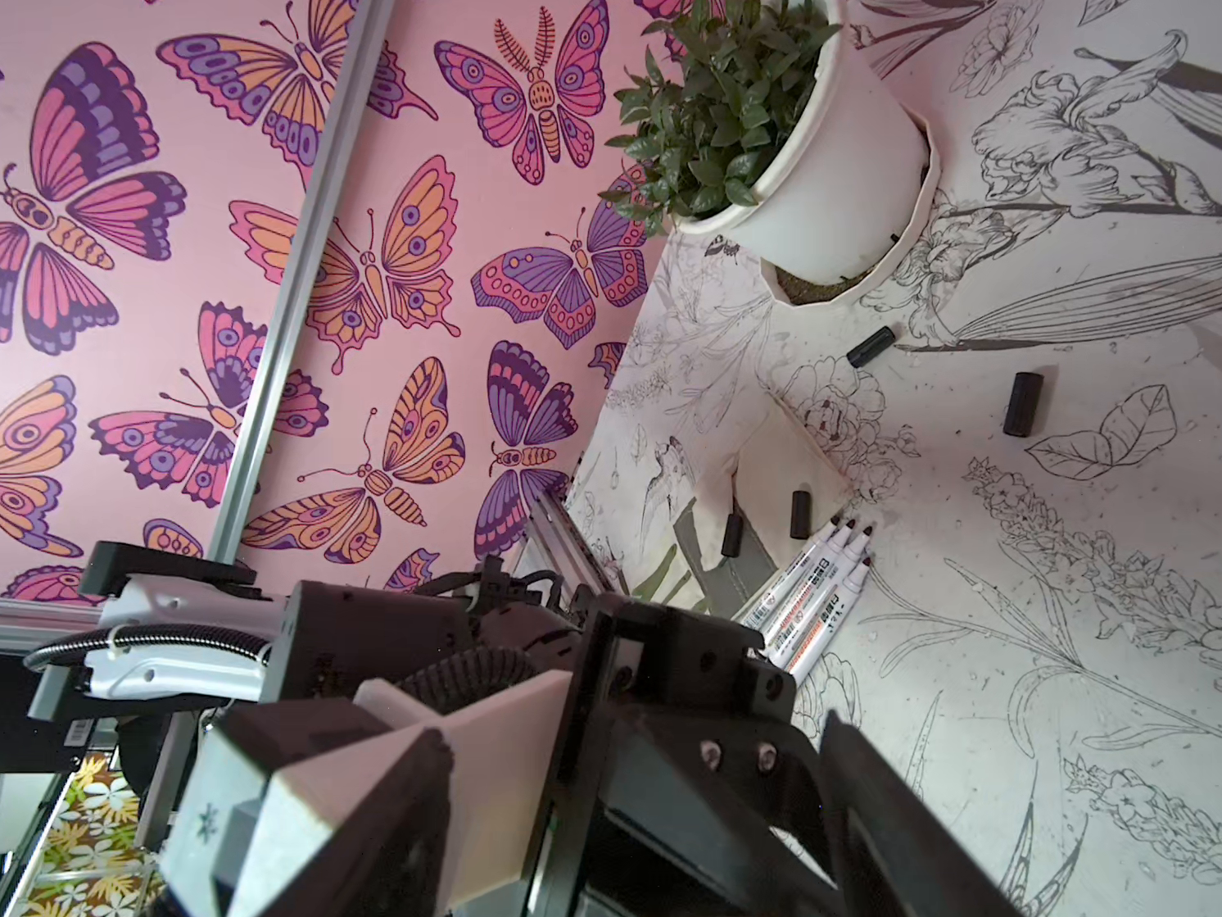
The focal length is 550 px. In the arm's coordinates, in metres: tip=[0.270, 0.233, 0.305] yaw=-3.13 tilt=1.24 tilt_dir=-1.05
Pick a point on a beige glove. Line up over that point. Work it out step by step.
Beige glove: at (762, 469)
Spot straight below the gripper: (1170, 762)
Offset right in the picture ≈ -0.197 m
Offset up in the picture ≈ 0.212 m
Picture right, in the arm's axes = (cos(yaw), sin(yaw)) = (cos(-3.13), sin(-3.13)) = (-1.000, -0.012)
Picture up, in the arm's axes = (-sin(yaw), cos(yaw)) = (0.012, -1.000)
Move = offset right × picture right + offset up × picture up = -0.197 × (-1.000, -0.012) + 0.212 × (0.012, -1.000) = (0.200, -0.210) m
New position = tip + move = (0.270, 0.233) + (0.200, -0.210) = (0.470, 0.023) m
Length of the move = √(0.200² + (-0.210)²) = 0.290 m
Lined up already (within 0.02 m)? 0.290 ≥ 0.02, so no
